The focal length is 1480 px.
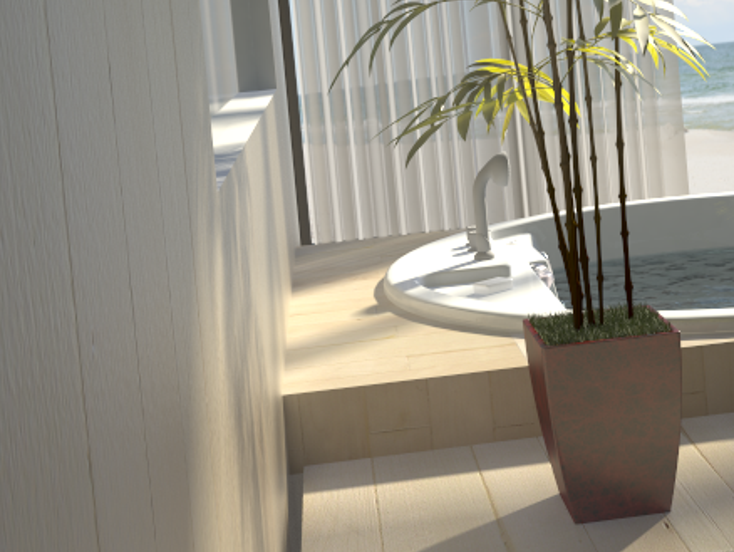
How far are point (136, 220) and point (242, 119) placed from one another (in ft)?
5.78

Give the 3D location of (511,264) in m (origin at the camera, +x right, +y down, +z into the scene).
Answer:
(0.35, -0.03, 3.59)

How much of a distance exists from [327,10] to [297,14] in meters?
0.09

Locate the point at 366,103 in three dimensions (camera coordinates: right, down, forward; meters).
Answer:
(0.00, -0.53, 4.57)

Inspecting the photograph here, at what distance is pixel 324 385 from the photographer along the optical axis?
2634 mm

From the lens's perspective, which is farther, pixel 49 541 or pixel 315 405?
pixel 315 405

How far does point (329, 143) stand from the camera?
4605 mm

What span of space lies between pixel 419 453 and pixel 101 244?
74.3 inches

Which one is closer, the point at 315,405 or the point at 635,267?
the point at 315,405

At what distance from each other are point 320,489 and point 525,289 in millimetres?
933

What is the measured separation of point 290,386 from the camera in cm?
265

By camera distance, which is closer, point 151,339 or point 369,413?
point 151,339

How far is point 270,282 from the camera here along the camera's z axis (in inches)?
99.1

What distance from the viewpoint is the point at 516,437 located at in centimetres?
262

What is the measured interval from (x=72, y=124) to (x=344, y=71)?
3.90 meters

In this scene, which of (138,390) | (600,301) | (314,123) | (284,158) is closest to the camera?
(138,390)

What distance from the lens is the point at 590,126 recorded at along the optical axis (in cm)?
213

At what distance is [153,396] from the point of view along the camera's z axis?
0.92 meters

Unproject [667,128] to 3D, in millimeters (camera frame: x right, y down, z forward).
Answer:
(955, -462, 4651)

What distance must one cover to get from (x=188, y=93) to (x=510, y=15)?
3.40m

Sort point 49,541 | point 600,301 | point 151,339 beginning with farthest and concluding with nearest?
point 600,301, point 151,339, point 49,541

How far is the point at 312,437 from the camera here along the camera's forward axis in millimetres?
2612

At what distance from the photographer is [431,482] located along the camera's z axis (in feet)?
8.05
